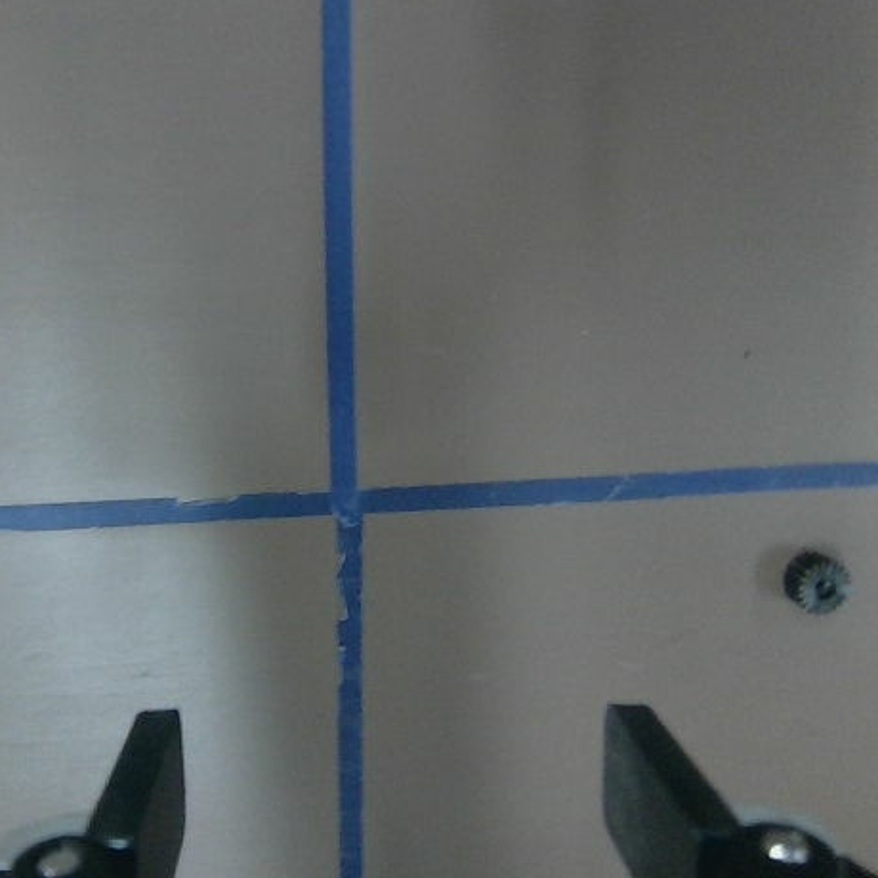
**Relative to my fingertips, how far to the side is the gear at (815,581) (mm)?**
166 mm to the right.

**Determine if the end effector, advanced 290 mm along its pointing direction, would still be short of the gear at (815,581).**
Nope.

